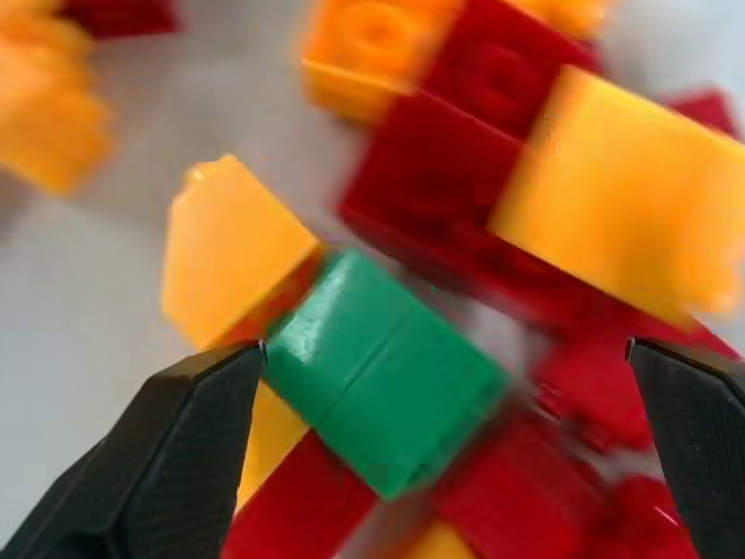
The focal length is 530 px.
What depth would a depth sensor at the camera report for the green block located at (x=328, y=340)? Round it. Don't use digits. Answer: ten centimetres
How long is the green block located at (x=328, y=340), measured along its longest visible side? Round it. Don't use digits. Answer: three centimetres
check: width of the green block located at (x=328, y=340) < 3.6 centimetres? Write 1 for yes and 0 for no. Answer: 1
